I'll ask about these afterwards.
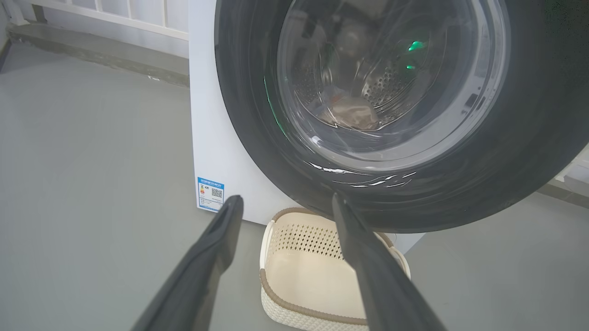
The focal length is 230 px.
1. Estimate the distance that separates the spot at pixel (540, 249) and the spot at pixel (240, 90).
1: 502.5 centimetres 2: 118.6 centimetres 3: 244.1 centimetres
2
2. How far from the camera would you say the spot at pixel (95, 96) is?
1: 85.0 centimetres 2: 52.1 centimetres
1
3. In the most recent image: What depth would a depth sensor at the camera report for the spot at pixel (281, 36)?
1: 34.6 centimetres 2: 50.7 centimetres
1
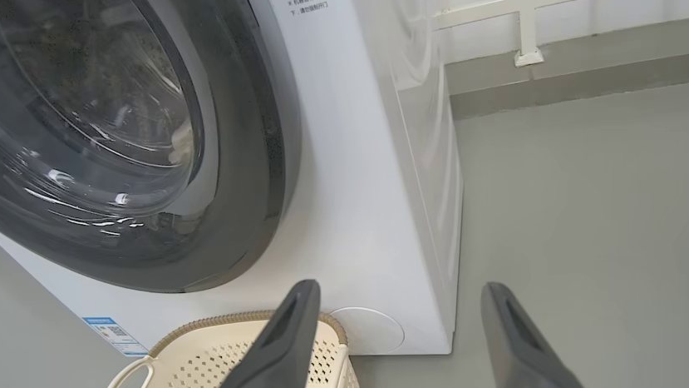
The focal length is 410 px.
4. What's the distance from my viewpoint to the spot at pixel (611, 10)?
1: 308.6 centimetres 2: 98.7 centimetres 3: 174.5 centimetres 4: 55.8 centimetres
2
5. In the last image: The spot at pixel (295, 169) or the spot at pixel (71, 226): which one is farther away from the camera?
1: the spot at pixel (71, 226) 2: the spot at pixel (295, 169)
1
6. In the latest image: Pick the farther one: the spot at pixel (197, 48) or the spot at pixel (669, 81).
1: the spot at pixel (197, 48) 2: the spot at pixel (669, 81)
2
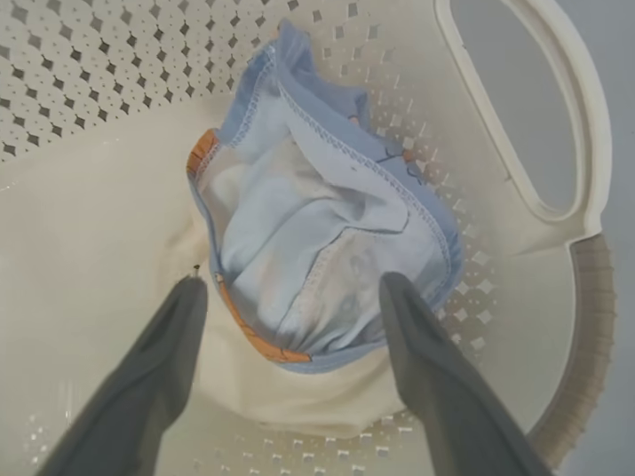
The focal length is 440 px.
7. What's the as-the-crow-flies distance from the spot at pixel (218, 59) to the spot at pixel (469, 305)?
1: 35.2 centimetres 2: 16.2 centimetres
2
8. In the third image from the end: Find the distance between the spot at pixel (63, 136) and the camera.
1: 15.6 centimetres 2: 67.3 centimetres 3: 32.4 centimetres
2
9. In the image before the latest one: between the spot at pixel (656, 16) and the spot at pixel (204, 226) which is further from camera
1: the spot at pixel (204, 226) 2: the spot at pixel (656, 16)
2
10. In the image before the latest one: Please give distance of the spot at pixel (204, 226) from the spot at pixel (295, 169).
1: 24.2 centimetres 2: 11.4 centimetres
2
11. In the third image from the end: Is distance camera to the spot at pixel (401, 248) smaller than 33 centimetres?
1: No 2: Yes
1
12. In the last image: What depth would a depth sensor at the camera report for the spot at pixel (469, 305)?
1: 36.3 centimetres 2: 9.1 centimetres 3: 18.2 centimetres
3
